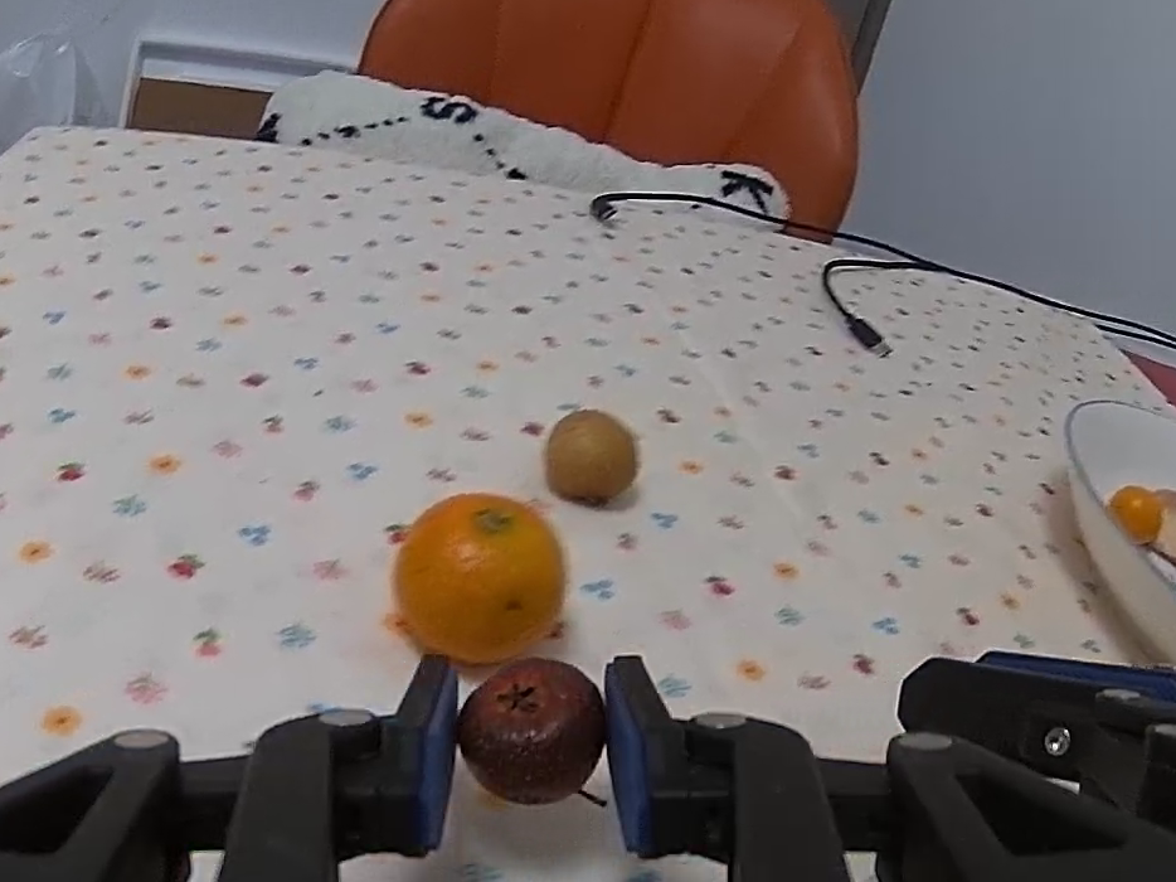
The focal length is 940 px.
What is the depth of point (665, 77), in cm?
87.1
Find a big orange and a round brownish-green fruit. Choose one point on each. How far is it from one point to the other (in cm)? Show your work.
Big orange: pixel (481, 578), depth ≈ 19.5 cm
Round brownish-green fruit: pixel (591, 455), depth ≈ 26.6 cm
Offset across the image ≈ 3.7 cm
Depth offset = 26.6 - 19.5 = 7.1 cm
Straight-line distance = √(offset across the image² + depth offset²) = √(3.7² + 7.1²) = 8.0 cm
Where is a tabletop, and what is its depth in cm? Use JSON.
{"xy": [42, 421], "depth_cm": 23.9}
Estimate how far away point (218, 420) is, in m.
0.26
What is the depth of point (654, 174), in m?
0.82
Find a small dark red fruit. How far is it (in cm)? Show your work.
Location: (529, 728)
Opposite edges: (531, 658), (531, 805)
Apparent size = 805 - 658 = 147 px
Actual size ≈ 2.3 cm
Depth = focal length × actual size / apparent size = 940 × 2.3 / 147 = 14.7 cm
